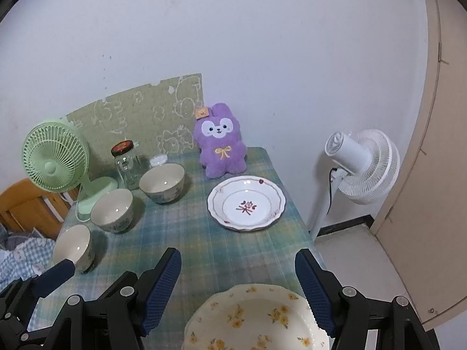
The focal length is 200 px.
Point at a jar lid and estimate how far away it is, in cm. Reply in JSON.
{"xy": [122, 147], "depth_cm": 47.3}
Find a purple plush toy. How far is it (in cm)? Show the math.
Pixel: (216, 133)
Endpoints: (198, 145), (240, 135)
Apparent size = sqrt((240 - 198)^2 + (145 - 135)^2) = 43 px
Physical size ≈ 12.2 cm
Depth = focal length * physical size / apparent size = 200 * 12.2 / 43 = 56.7 cm
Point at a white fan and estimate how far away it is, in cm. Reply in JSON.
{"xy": [368, 157], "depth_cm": 55.5}
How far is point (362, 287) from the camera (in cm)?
93.4
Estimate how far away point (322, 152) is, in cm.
75.9
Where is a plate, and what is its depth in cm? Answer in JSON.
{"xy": [255, 340], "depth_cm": 24.6}
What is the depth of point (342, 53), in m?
0.475
